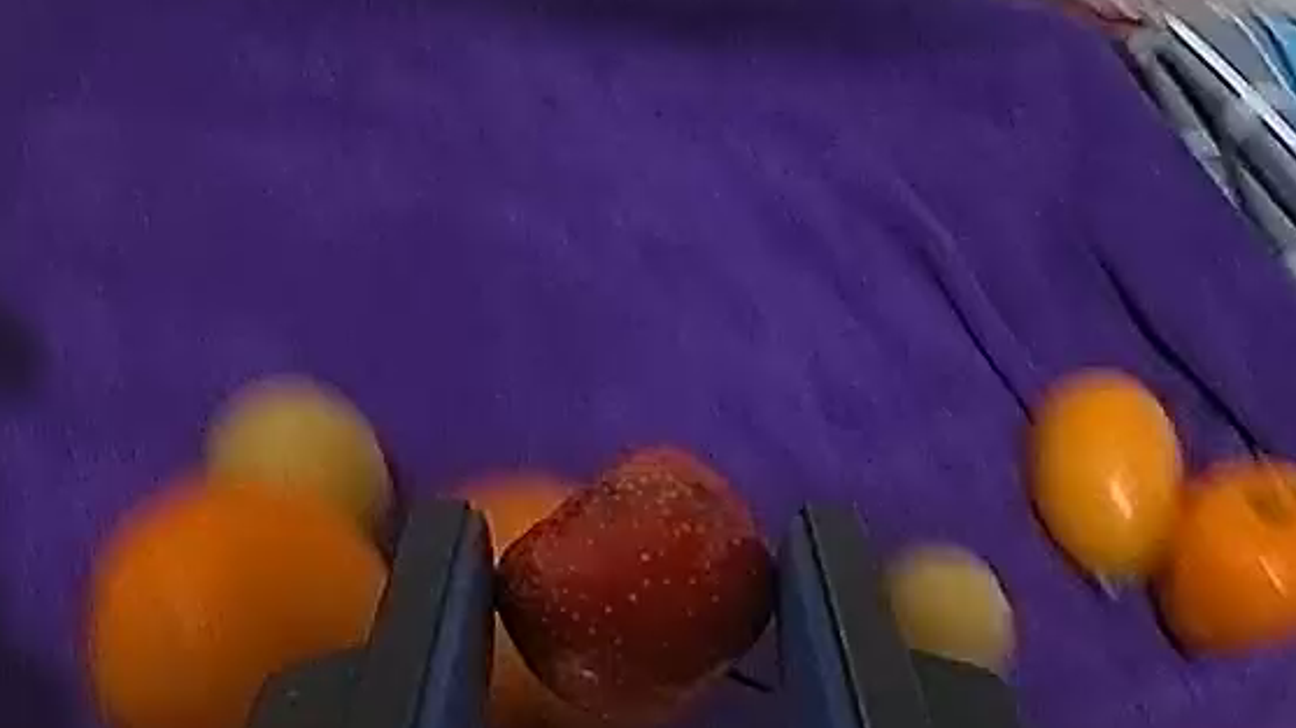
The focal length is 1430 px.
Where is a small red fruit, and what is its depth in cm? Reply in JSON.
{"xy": [638, 580], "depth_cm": 11.5}
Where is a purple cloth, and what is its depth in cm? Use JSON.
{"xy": [424, 147], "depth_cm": 28.7}
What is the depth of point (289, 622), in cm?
15.8
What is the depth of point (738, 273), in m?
0.302
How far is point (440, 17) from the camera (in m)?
0.311
